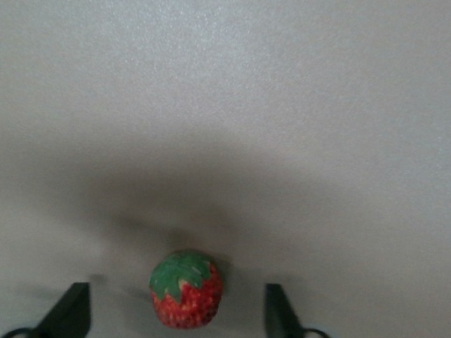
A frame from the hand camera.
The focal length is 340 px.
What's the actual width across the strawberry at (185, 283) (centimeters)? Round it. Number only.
3
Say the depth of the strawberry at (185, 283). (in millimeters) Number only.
134
